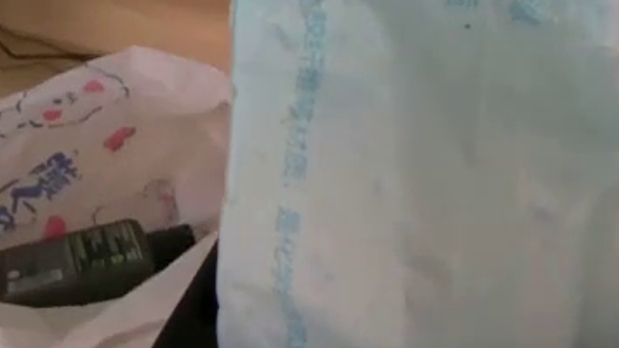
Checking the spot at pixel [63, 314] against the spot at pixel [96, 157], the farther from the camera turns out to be the spot at pixel [96, 157].
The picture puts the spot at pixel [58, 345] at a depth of 30.0 cm.
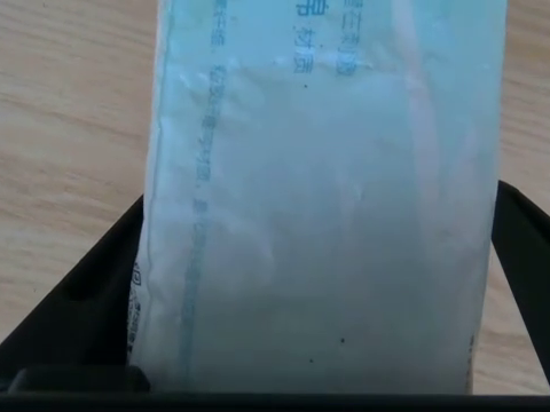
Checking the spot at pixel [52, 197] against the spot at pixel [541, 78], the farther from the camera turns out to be the spot at pixel [52, 197].
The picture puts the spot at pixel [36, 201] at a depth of 19.3 cm.
